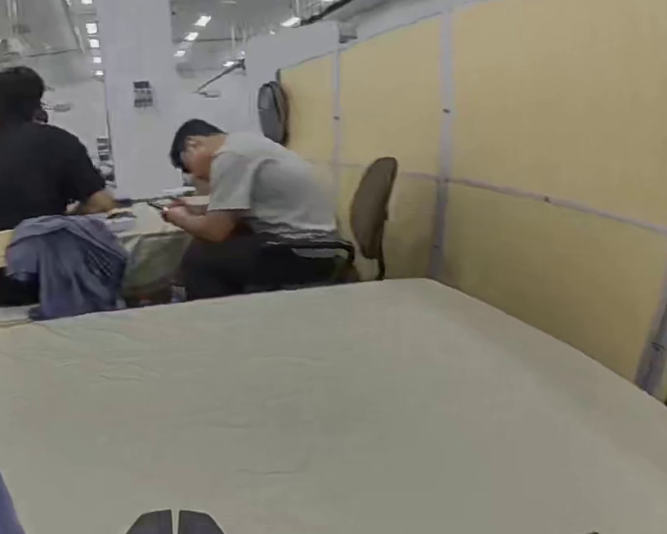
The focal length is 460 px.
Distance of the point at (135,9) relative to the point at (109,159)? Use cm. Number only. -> 227
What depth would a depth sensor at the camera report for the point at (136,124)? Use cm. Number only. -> 591
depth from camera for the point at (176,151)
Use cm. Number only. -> 173
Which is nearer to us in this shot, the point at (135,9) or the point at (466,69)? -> point at (466,69)
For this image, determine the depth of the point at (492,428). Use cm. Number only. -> 66
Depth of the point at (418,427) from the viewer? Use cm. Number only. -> 66
